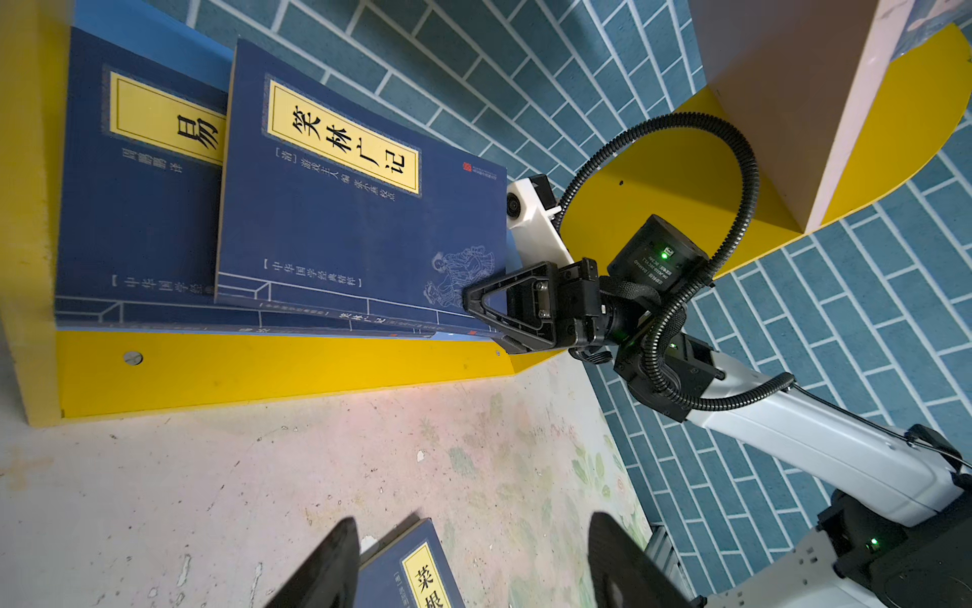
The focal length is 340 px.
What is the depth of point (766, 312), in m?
0.65
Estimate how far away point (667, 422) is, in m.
0.76
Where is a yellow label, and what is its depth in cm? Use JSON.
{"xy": [301, 121], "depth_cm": 18.4}
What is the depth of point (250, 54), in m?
0.17
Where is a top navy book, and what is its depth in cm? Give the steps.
Location: (362, 216)
Edges: (224, 170), (505, 205)
Size in pixels = √((505 − 224)² + (205 − 170)²) = 283 px
True size ≈ 18.1 cm
Distance = focal length × true size ÷ size in pixels = 340 × 18.1 ÷ 283 = 21.7 cm
